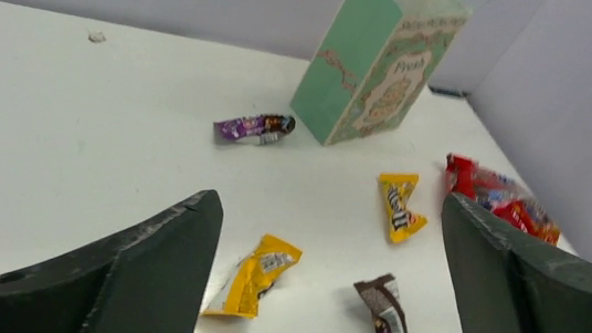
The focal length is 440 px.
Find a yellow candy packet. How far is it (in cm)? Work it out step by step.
Position in the image: (254, 276)
Endpoints: (234, 268), (264, 292)
Apparent size = √((264 - 234)² + (292 - 268)²) = 38 px
Real size ≈ 4.5 cm
Distance = focal length × real size / apparent size = 440 × 4.5 / 38 = 52.1 cm
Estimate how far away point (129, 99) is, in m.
0.628
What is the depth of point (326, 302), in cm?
53.8
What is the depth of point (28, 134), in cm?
51.8
